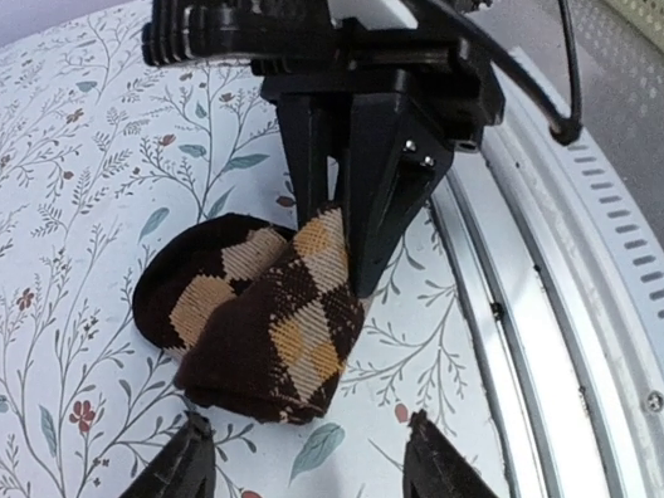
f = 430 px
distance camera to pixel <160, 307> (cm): 17
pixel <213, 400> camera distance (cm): 12
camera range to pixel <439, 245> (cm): 21
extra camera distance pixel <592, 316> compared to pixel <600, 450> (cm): 3
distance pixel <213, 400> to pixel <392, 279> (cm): 11
